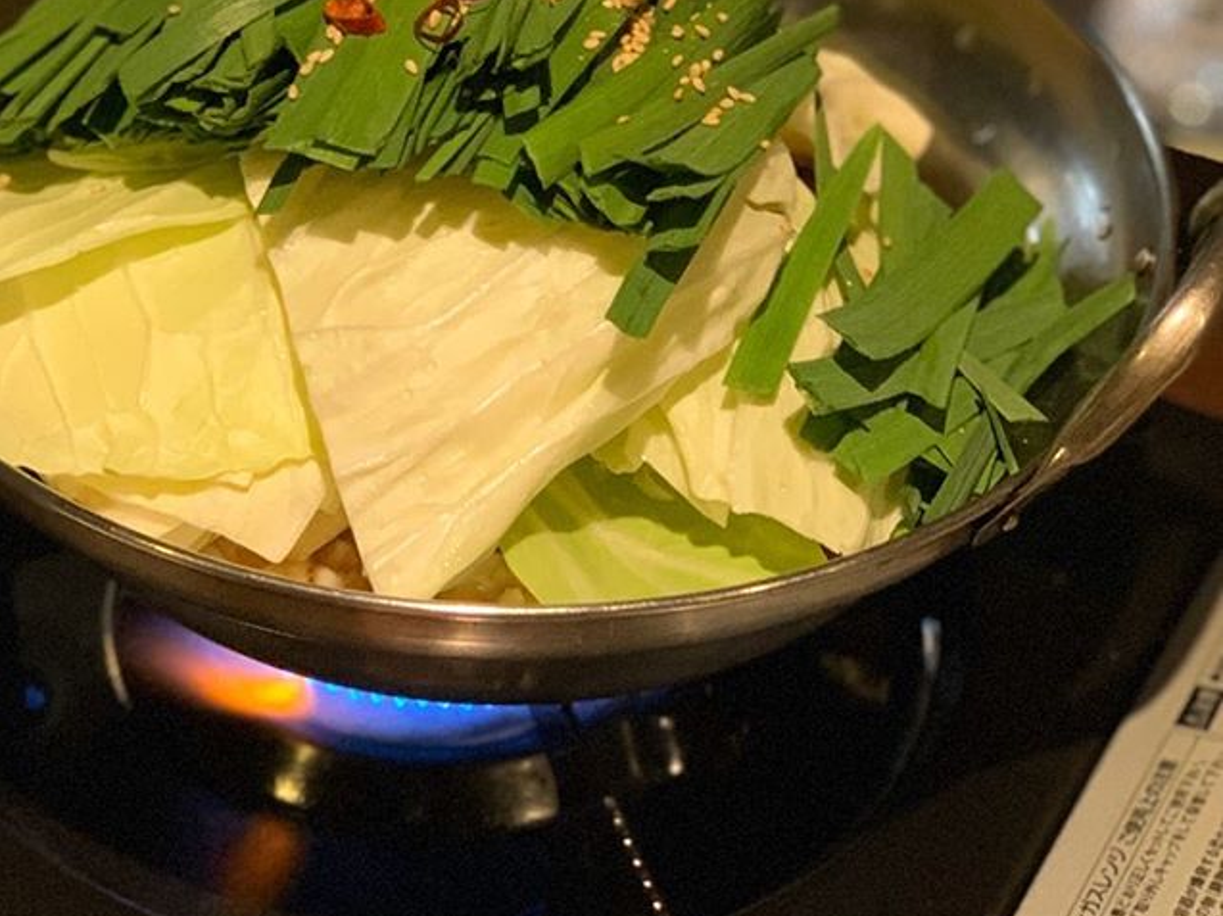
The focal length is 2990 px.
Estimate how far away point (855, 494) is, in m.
0.535
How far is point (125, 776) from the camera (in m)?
0.561
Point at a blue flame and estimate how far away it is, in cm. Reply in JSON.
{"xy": [342, 701], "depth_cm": 57.4}
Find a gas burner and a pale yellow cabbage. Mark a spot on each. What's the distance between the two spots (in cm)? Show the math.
Gas burner: at (365, 776), depth: about 56.8 cm
Pale yellow cabbage: at (484, 346), depth: about 53.1 cm
Difference in the image plane: about 8.6 cm
Depth difference = 56.8 - 53.1 = 3.7 cm
Total distance = sqrt(difference in the image plane^2 + depth difference^2) = sqrt(8.6^2 + 3.7^2) = 9.4 cm
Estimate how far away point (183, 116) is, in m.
0.550
